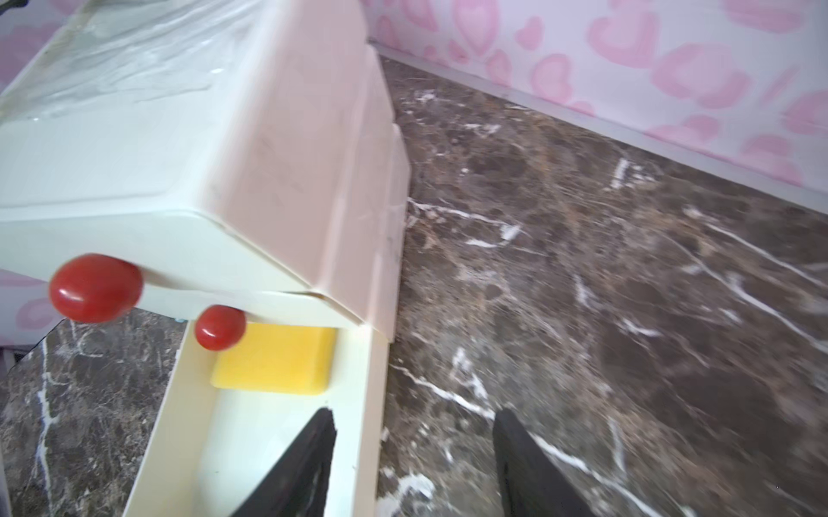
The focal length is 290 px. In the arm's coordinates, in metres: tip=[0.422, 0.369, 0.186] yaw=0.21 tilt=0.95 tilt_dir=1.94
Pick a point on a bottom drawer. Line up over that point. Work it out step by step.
Bottom drawer: pixel (222, 433)
Where the gripper would land: (458, 420)
Offset right in the image ≈ -0.237 m
Offset up in the image ≈ -0.012 m
Image right, in the arm's axes = (cos(yaw), sin(yaw)) = (cos(0.21), sin(0.21)) = (0.978, 0.208)
Image up, in the arm's axes = (-sin(yaw), cos(yaw)) = (-0.208, 0.978)
Move = offset right × image right + offset up × image up = -0.237 × (0.978, 0.208) + (-0.012) × (-0.208, 0.978) = (-0.229, -0.061) m
New position = tip + move = (0.422, 0.369) + (-0.229, -0.061) = (0.193, 0.308) m
Length of the move = √((-0.229)² + (-0.061)²) = 0.237 m
Already lined up (within 0.02 m)? 0.237 ≥ 0.02, so no
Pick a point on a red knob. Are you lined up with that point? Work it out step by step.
Red knob: pixel (96, 286)
Where the gripper would land: (458, 420)
Offset right in the image ≈ -0.144 m
Offset up in the image ≈ 0.051 m
Image right, in the arm's axes = (cos(yaw), sin(yaw)) = (cos(0.21), sin(0.21)) = (0.978, 0.208)
Image up, in the arm's axes = (-sin(yaw), cos(yaw)) = (-0.208, 0.978)
Move = offset right × image right + offset up × image up = -0.144 × (0.978, 0.208) + 0.051 × (-0.208, 0.978) = (-0.151, 0.020) m
New position = tip + move = (0.422, 0.369) + (-0.151, 0.020) = (0.271, 0.389) m
Length of the move = √((-0.151)² + 0.020²) = 0.152 m
Lined up (within 0.02 m)? 0.152 ≥ 0.02, so no
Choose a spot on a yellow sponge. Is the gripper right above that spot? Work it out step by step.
Yellow sponge: pixel (280, 358)
Where the gripper would land: (458, 420)
Offset right in the image ≈ -0.160 m
Offset up in the image ≈ 0.049 m
Image right, in the arm's axes = (cos(yaw), sin(yaw)) = (cos(0.21), sin(0.21)) = (0.978, 0.208)
Image up, in the arm's axes = (-sin(yaw), cos(yaw)) = (-0.208, 0.978)
Move = offset right × image right + offset up × image up = -0.160 × (0.978, 0.208) + 0.049 × (-0.208, 0.978) = (-0.167, 0.015) m
New position = tip + move = (0.422, 0.369) + (-0.167, 0.015) = (0.255, 0.384) m
Length of the move = √((-0.167)² + 0.015²) = 0.168 m
Lined up (within 0.02 m)? 0.168 ≥ 0.02, so no
